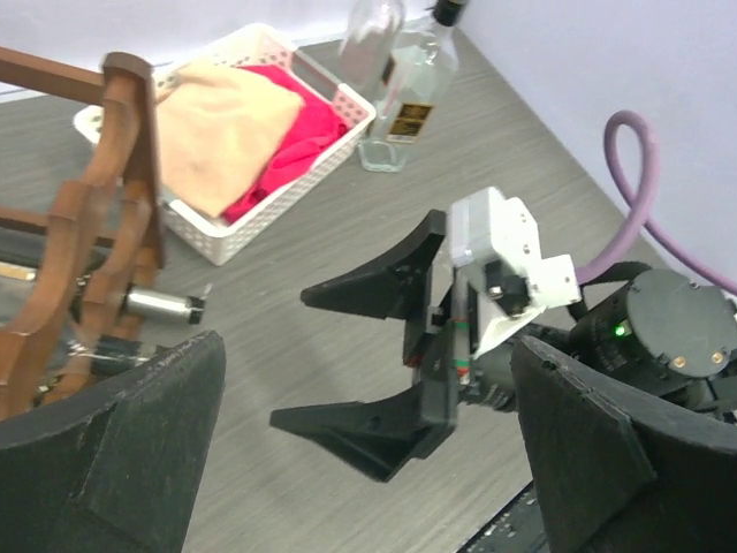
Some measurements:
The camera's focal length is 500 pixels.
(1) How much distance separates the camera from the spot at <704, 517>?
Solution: 6.0 cm
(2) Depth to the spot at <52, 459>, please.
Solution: 7.0 cm
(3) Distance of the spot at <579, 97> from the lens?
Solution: 85.3 cm
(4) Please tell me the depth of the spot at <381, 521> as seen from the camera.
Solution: 49.8 cm
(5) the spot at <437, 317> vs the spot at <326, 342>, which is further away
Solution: the spot at <326, 342>
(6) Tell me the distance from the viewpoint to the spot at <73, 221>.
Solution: 27.9 cm
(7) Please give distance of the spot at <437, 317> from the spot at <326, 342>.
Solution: 27.8 cm
